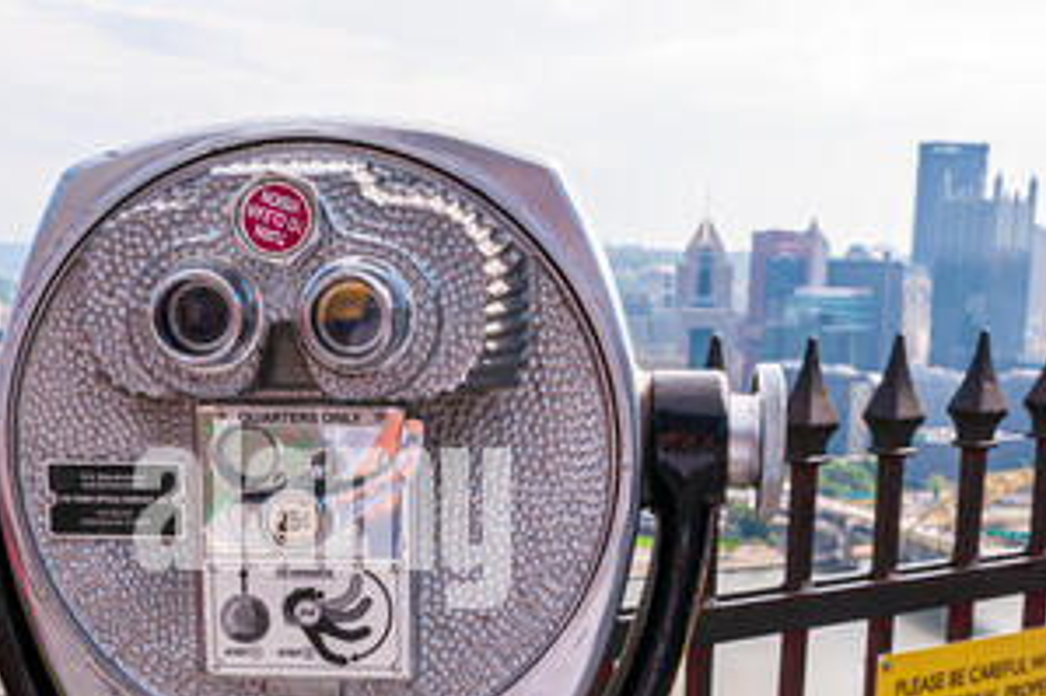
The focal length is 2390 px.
Does the coin-operated binocular viewer sit beyond the 300 cm mark from the camera? Write 1 for yes and 0 for no.
0

Camera-to-viewer lens at (x=204, y=313) range (cm)?
111.4 cm

Camera-to-point (x=103, y=673) range (cm)?
116.3 cm

